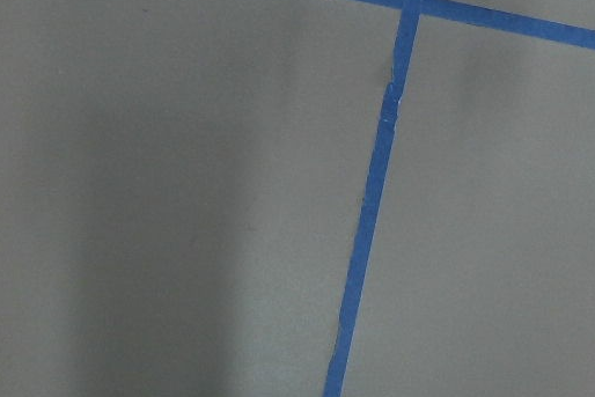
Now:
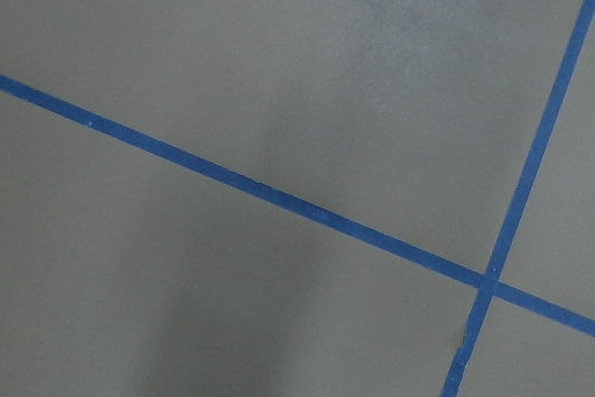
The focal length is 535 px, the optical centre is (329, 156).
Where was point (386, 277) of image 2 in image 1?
[287, 16]
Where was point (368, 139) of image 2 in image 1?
out of view
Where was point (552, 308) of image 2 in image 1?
[493, 15]
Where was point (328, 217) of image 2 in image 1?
out of view
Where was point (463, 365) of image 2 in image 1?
[396, 101]
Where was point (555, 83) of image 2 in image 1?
out of view
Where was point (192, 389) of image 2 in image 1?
[91, 187]
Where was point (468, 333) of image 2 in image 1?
[396, 64]
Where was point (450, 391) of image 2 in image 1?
[386, 133]
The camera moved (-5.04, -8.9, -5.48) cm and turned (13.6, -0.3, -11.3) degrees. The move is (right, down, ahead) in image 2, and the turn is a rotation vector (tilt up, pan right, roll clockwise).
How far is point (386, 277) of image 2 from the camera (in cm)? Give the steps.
In image 1: (287, 16)
Lens distortion: small
Corrected for the turn = (287, 16) rotated by (-13.6, 0.3, 11.3) degrees = (306, 140)
Disparity in y = 140 - 277 = -137 px
Pixels from centre = 140 - 156 = -16 px
Depth = (focal length * move down - pixels from centre * move ahead) / disparity = (535 * (-8.9) - (-16) * (-5.48)) / (-137) = (-4761.5 - 87.68) / (-137) = -4849.18 / (-137) = 35.4 cm
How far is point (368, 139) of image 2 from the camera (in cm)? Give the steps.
In image 1: out of view, so can't triangulate
Depth ~ 36.9 cm
